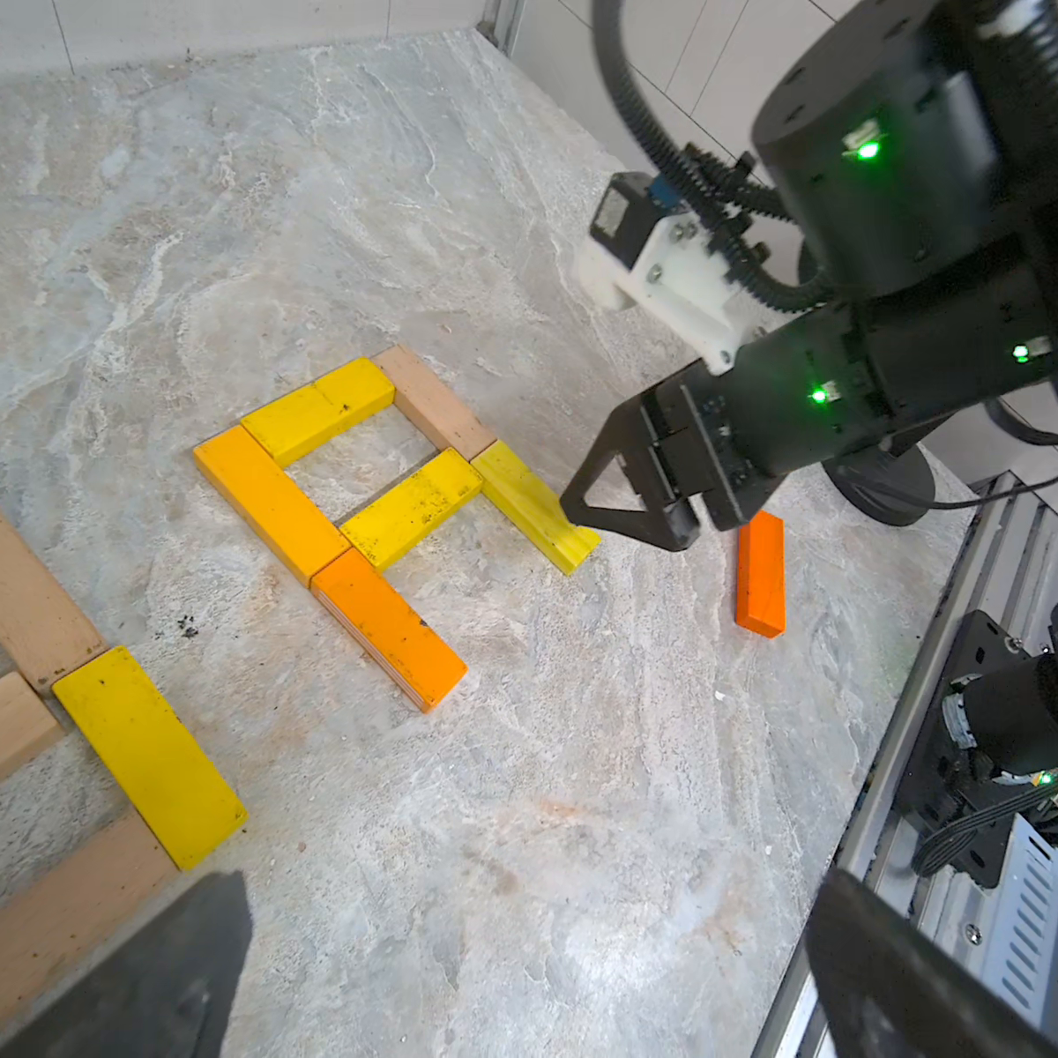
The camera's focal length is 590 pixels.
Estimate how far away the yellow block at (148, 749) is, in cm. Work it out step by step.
Physical span ≈ 9.0 cm
Edge pixels: (86, 664), (217, 845)
Span in the image = √((217 − 86)² + (845 − 664)²) = 223 px
Distance = focal length × physical span / span in the image = 590 × 9.0 / 223 = 23.8 cm
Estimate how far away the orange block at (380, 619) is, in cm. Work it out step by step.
Physical span ≈ 8.6 cm
Edge pixels: (329, 565), (449, 692)
Span in the image = √((449 − 329)² + (692 − 565)²) = 175 px
Distance = focal length × physical span / span in the image = 590 × 8.6 / 175 = 29.0 cm
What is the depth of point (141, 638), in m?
0.27
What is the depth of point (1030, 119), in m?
0.15
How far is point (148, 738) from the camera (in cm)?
24.2
